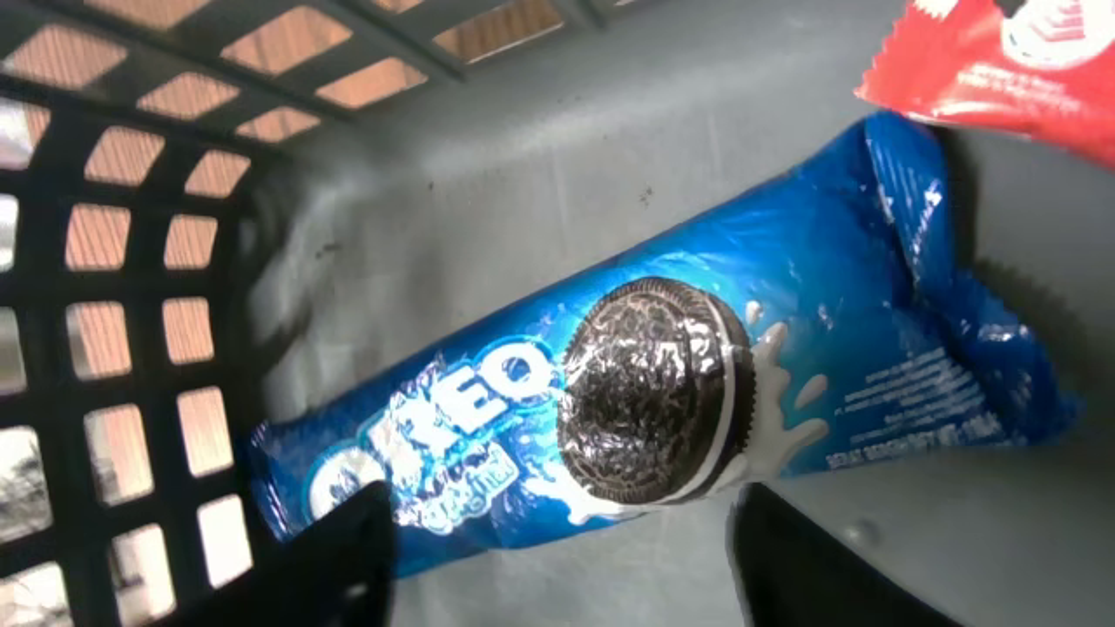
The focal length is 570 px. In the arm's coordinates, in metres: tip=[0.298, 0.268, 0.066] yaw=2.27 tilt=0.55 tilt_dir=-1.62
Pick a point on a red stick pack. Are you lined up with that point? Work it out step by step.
Red stick pack: at (985, 67)
Where the gripper would land: (604, 467)
Offset right in the image ≈ 0.063 m
Offset up in the image ≈ 0.076 m
Image right, in the arm's axes = (cos(yaw), sin(yaw)) = (cos(2.27), sin(2.27)) = (-0.644, 0.765)
Image up, in the arm's axes = (-sin(yaw), cos(yaw)) = (-0.765, -0.644)
Move = offset right × image right + offset up × image up = 0.063 × (-0.644, 0.765) + 0.076 × (-0.765, -0.644) = (-0.099, -0.001) m
New position = tip + move = (0.298, 0.268) + (-0.099, -0.001) = (0.199, 0.267) m
Distance to move = √((-0.099)² + (-0.001)²) = 0.099 m
Lined up (within 0.02 m)? 0.099 ≥ 0.02, so no
